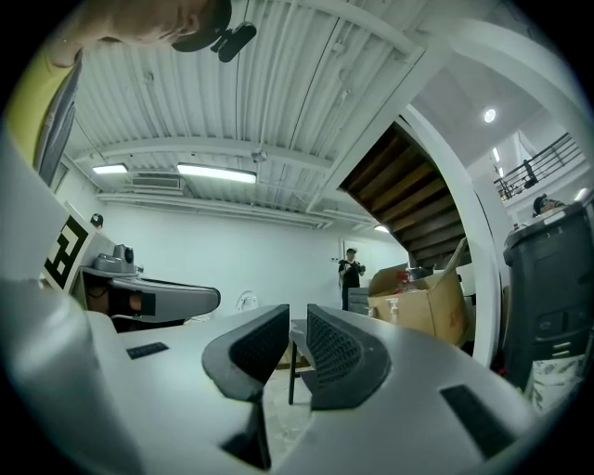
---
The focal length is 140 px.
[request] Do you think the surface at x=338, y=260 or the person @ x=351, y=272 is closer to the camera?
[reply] the person @ x=351, y=272
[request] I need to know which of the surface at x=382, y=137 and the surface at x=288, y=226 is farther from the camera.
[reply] The surface at x=288, y=226.
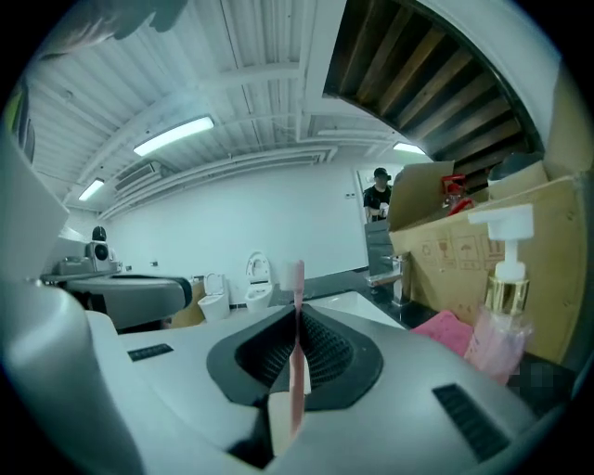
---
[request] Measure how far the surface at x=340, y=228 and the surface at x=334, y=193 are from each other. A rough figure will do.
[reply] Roughly 67 centimeters in a straight line.
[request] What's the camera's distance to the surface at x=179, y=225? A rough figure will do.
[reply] Roughly 228 centimeters.
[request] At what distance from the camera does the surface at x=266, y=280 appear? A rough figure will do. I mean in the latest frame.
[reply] Close to 221 centimeters.
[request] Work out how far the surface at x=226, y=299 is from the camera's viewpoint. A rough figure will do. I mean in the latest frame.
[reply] I'd say 210 centimeters.
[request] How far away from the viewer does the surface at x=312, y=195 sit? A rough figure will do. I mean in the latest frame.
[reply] Close to 250 centimeters.
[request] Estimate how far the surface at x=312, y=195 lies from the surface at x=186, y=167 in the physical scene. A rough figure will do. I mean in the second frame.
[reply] Around 258 centimeters.
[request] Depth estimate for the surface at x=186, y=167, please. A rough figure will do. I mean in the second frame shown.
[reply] 219 centimeters, roughly.
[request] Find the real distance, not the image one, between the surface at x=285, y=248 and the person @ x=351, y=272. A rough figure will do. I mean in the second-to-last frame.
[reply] Somewhere around 142 centimeters.
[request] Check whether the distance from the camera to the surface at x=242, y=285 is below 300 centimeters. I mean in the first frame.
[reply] yes
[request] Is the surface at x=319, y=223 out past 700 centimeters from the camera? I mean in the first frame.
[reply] no
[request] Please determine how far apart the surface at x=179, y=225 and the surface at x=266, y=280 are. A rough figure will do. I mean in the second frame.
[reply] The distance is about 208 centimeters.
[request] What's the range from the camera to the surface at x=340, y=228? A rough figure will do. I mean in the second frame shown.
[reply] About 250 centimeters.
